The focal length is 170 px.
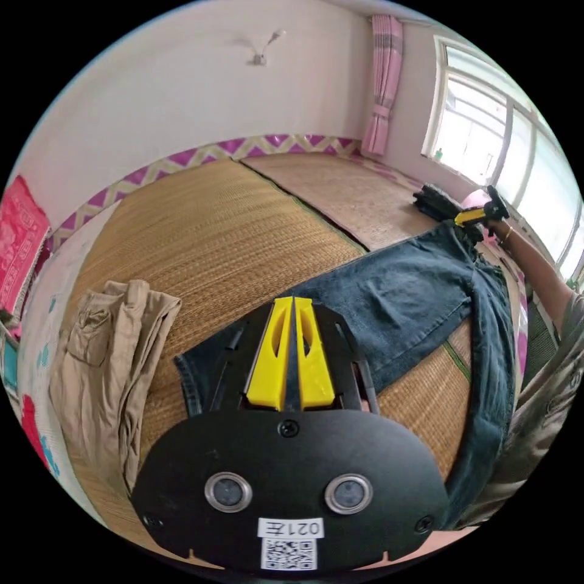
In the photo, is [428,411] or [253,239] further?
[253,239]

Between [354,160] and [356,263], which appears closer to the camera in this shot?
[356,263]

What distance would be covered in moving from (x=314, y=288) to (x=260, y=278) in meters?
0.108

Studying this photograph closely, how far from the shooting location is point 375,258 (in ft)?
1.235

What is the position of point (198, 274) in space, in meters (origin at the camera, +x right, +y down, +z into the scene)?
(-0.211, -0.047, 0.334)

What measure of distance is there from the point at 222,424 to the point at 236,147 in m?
1.639

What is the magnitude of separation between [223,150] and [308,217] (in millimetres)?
1208

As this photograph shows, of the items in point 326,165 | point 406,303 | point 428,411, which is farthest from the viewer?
point 326,165

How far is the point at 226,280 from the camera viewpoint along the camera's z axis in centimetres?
32.4

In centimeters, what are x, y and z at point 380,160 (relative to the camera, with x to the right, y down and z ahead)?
(89.4, -142.0, 133.6)

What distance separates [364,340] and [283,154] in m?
1.546

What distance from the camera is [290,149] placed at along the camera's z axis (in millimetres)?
1219

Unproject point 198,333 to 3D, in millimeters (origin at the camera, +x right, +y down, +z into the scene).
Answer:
(-164, 62, 256)

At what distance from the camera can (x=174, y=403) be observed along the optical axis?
186 millimetres

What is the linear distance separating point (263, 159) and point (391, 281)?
1.289m

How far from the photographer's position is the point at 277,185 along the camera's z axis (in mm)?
664

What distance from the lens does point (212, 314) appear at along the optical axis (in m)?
0.278

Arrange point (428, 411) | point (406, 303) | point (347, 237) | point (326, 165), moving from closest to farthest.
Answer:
point (428, 411)
point (406, 303)
point (347, 237)
point (326, 165)

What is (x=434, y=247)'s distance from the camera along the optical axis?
452mm

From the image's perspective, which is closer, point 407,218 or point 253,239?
point 253,239

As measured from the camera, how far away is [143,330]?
227 millimetres

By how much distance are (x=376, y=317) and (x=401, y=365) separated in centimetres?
9.2

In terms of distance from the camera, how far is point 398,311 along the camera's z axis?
29.1 cm
